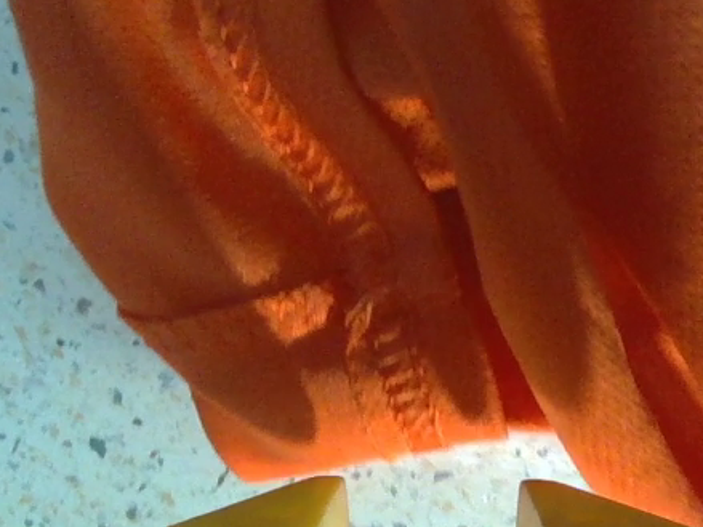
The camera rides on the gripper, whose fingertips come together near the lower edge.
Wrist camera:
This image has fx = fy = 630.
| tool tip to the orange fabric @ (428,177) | 0.050 m. |
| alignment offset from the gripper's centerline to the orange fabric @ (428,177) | Left by 0.001 m and up by 0.046 m. |
